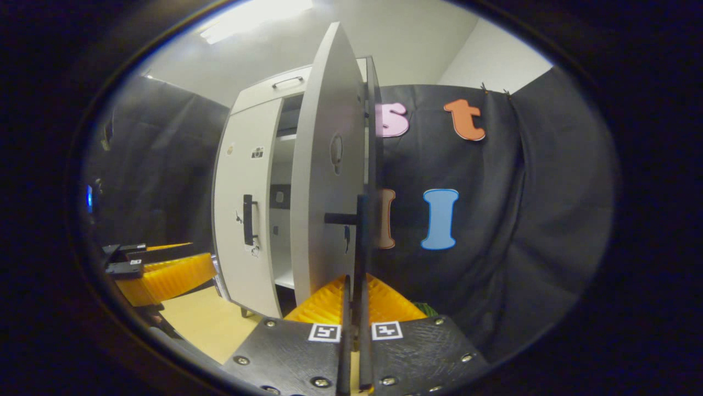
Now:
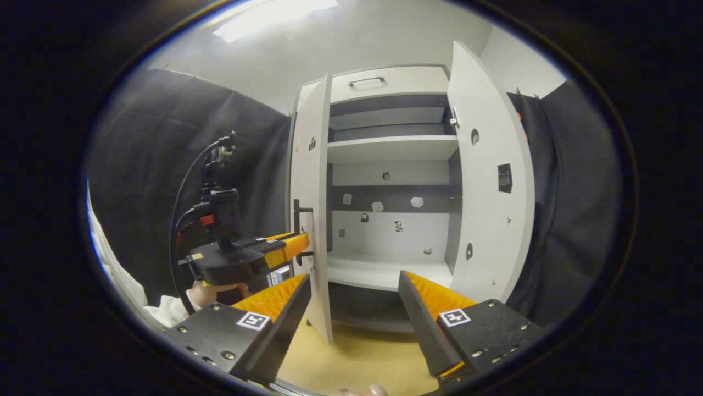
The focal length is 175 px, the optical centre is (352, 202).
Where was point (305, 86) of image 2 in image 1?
[242, 91]
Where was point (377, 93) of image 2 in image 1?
[293, 92]
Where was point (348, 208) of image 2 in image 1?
[281, 206]
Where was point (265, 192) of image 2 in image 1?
hidden
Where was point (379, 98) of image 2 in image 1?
[292, 96]
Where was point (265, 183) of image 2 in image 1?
hidden
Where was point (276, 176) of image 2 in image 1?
hidden
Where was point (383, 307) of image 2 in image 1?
hidden
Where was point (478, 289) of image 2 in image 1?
hidden
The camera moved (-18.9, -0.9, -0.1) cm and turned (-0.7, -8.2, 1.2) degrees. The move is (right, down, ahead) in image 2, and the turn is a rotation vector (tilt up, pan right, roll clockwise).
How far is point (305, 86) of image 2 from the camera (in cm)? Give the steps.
In image 1: (242, 91)
Lens distortion: too large to triangulate
Estimated depth ≈ 48.1 cm
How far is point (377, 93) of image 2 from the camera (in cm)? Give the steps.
In image 1: (293, 92)
Lens distortion: too large to triangulate
Estimated depth ≈ 38.4 cm
